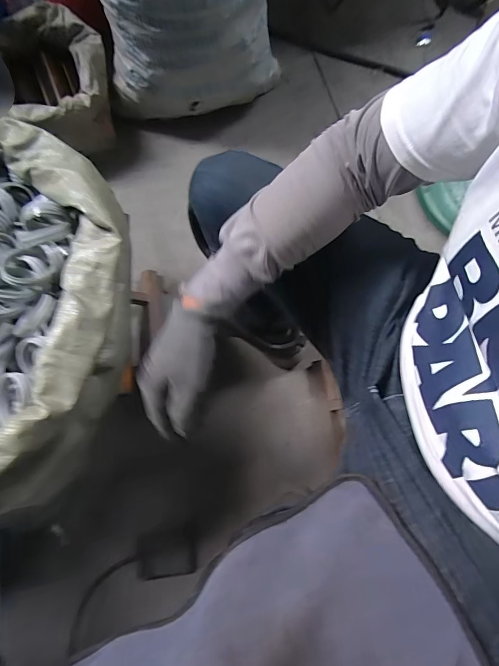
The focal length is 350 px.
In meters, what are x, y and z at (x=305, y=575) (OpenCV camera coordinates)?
(0.051, 0.210, 0.354)

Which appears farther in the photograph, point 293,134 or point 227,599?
point 293,134

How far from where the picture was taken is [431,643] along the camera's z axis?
32.0 cm

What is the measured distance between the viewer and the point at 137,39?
758mm

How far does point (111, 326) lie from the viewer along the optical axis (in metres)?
0.482

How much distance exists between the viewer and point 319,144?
34.5 cm

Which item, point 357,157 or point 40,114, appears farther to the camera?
point 40,114

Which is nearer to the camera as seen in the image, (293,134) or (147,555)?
(147,555)

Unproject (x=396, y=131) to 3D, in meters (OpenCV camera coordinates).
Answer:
(0.125, -0.172, 0.275)

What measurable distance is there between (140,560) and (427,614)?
604 millimetres

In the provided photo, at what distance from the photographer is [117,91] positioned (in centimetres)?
89.3

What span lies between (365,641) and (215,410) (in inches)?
21.53

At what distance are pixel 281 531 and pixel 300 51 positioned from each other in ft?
4.467

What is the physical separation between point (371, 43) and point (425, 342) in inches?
52.81

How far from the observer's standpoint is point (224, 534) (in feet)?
2.558

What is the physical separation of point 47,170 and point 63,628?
0.805 metres

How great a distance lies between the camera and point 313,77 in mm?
1043

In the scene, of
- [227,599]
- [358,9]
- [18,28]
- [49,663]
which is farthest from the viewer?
[358,9]

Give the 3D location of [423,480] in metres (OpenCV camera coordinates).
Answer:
(0.166, 0.135, 0.361)

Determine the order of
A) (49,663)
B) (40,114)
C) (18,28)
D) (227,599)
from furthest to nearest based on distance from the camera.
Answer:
(18,28)
(40,114)
(49,663)
(227,599)

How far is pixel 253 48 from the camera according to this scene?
83.5 cm

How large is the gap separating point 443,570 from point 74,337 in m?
0.424

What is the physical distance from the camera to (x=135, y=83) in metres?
0.866
